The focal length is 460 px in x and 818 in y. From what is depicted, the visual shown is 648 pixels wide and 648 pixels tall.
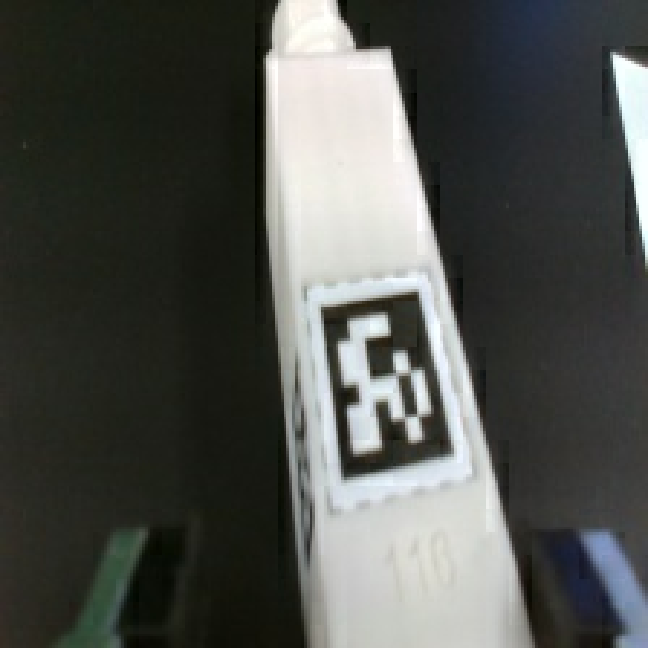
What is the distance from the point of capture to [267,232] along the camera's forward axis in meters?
0.126

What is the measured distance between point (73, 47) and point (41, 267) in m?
0.050

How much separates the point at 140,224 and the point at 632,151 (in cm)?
16.3

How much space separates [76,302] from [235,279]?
0.129 feet

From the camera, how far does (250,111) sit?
0.144 metres

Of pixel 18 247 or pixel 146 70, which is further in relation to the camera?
pixel 146 70

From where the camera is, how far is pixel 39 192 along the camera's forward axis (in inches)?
4.95

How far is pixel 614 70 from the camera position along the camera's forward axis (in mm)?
176

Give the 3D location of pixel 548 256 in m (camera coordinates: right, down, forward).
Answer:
(0.067, -0.011, 0.140)

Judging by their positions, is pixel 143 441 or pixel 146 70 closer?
pixel 143 441

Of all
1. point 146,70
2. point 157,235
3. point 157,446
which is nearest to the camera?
point 157,446

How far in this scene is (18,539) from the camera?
0.313 ft

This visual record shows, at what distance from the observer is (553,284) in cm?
13.6

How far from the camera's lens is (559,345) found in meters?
0.128

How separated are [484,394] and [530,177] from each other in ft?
0.179

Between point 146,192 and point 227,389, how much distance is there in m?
0.044

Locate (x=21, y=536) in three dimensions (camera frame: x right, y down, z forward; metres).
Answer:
(-0.064, 0.026, 0.096)

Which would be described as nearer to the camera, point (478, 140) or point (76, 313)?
point (76, 313)

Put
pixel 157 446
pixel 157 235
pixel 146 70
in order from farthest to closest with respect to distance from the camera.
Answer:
1. pixel 146 70
2. pixel 157 235
3. pixel 157 446

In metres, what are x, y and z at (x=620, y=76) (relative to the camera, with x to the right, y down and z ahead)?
(0.111, -0.052, 0.175)

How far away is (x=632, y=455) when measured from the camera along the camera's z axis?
119mm

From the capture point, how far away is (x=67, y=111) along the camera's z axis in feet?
0.448
